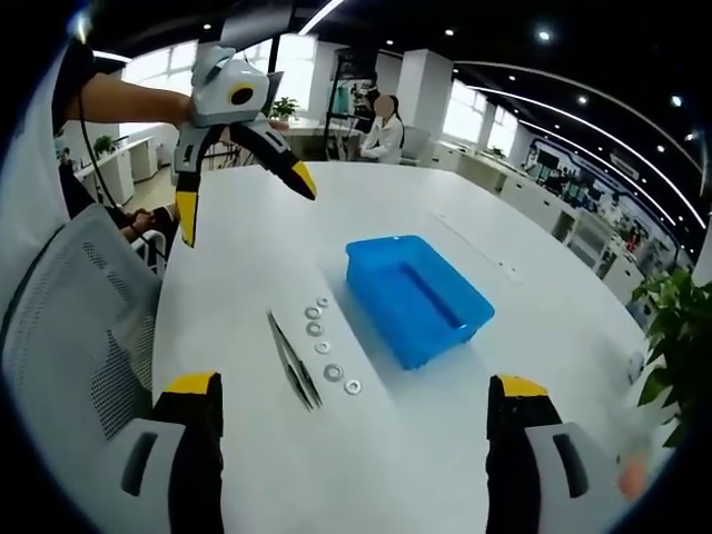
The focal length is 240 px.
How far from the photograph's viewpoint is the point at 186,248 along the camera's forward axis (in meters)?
0.311

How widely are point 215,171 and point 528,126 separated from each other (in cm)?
730.9

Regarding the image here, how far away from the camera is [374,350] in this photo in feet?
0.785

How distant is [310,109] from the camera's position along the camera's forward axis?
3.215 metres

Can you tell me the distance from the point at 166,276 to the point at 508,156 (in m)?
7.073

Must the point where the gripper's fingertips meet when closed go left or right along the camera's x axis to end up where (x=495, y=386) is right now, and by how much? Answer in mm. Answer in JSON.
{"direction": "right", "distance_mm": 62}

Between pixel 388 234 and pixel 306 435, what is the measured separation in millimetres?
363

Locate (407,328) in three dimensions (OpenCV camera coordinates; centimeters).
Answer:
(4.5, 5.1, 20.7)

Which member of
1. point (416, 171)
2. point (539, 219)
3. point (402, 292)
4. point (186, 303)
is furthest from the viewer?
point (539, 219)

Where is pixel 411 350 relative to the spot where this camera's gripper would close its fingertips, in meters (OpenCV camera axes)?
(0.045, 0.011, 0.081)

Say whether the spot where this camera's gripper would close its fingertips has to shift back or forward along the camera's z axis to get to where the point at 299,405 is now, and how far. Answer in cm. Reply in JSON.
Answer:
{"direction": "forward", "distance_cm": 5.4}

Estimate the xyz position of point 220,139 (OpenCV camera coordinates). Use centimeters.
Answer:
(-16.1, -15.6, 21.0)

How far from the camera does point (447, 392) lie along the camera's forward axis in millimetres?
208

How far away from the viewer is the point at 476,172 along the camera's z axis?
8.975 ft

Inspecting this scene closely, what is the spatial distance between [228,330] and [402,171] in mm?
857

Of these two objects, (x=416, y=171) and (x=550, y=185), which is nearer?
(x=416, y=171)

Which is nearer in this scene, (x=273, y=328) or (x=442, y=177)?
(x=273, y=328)

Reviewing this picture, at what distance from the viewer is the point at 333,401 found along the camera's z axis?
7.44 inches

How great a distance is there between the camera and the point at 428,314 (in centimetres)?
28.9

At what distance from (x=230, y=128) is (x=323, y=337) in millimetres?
258

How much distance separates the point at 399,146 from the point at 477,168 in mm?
1443

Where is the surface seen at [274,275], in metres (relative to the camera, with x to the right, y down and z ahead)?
(-0.112, 0.004, 0.303)

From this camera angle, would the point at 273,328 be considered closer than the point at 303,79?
Yes

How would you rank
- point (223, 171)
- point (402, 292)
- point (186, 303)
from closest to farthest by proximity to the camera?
point (186, 303) → point (402, 292) → point (223, 171)

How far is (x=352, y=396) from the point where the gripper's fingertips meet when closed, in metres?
0.087

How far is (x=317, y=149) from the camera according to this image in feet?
7.214

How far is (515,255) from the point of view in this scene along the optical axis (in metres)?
0.481
